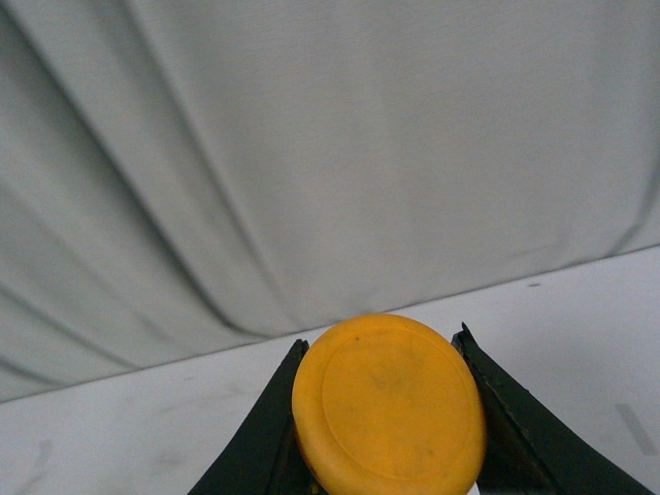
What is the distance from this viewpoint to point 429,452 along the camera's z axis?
0.067 meters

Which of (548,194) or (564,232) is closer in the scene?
(548,194)

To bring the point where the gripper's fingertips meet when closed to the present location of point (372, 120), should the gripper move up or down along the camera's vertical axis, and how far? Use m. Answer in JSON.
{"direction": "up", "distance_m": 0.111}

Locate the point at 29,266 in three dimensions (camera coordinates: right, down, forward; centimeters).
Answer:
(-27.0, 1.3, 36.4)

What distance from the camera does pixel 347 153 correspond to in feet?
0.952

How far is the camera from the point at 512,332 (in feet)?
1.255

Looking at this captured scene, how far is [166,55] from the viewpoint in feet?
0.779

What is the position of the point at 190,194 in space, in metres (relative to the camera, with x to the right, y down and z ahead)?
(-0.107, -0.044, 0.313)

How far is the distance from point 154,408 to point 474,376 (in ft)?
1.549

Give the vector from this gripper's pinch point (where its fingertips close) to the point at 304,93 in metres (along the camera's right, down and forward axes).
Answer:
(-0.024, -0.123, 0.159)

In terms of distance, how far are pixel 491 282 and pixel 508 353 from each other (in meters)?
0.077

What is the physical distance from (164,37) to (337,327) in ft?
0.737

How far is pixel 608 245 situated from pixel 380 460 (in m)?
0.416

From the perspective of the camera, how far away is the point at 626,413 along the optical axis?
305mm

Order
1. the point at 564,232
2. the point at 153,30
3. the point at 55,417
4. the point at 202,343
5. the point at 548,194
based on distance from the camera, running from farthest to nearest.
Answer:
the point at 55,417, the point at 202,343, the point at 564,232, the point at 548,194, the point at 153,30

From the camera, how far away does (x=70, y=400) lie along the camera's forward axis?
1.707ft

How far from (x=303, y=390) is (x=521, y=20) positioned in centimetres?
26.2

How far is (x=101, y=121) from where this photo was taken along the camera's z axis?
26.8 centimetres

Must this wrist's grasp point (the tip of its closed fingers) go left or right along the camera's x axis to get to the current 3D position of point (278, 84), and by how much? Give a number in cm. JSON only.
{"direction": "left", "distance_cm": 4.0}

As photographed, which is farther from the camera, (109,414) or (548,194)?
(109,414)

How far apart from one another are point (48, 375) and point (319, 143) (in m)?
0.474

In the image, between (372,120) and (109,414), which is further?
(109,414)

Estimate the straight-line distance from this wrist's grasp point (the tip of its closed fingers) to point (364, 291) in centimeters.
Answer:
30.8

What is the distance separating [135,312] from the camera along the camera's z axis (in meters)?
0.421

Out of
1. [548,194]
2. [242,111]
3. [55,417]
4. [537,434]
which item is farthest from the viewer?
[55,417]

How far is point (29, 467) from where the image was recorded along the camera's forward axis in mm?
463

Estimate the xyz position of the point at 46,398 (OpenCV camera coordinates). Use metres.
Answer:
(-0.375, 0.193, 0.537)
